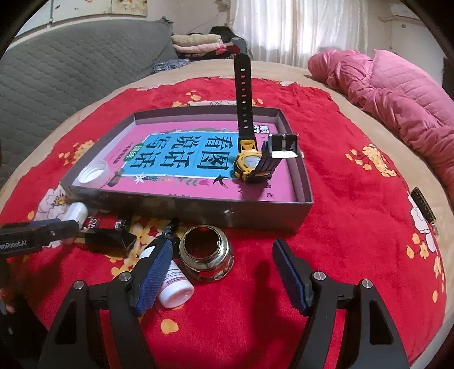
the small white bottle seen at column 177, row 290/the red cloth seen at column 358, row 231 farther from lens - The red cloth.
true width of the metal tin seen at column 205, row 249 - 4 cm.
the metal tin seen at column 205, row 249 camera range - 12 cm.
